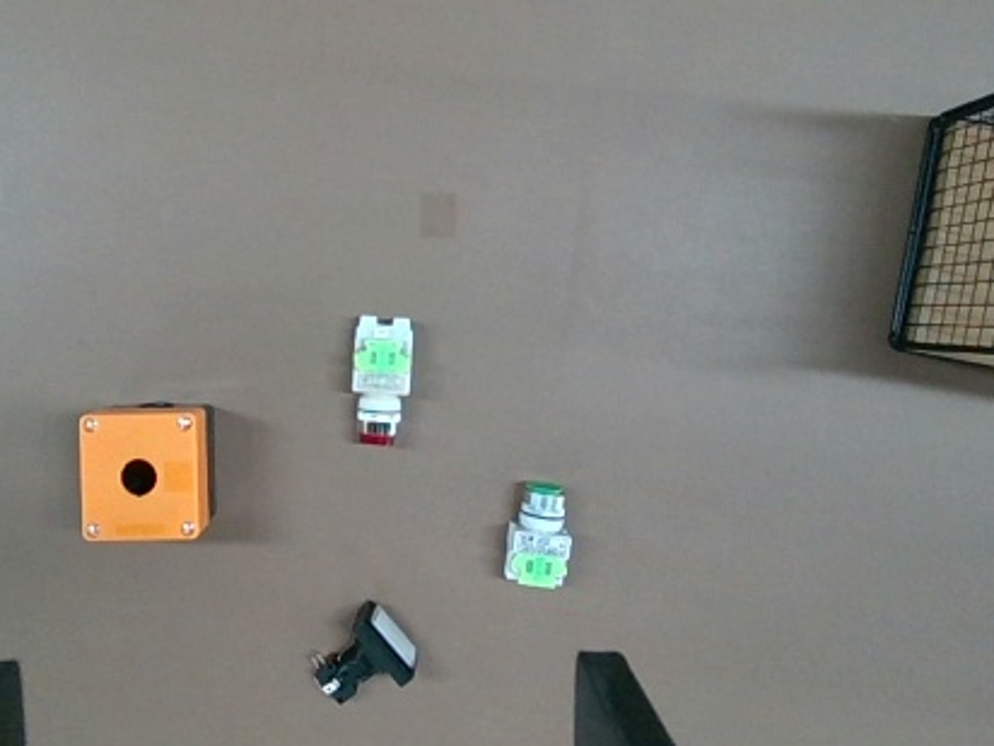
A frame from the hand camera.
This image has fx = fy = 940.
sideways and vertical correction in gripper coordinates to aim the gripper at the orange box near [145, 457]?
You'd move 12.2 centimeters left and 5.3 centimeters down.
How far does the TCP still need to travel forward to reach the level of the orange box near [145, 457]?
Something like 39.6 centimeters.
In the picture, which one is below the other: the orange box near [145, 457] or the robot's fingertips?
In the picture, the robot's fingertips are below the orange box near [145, 457].
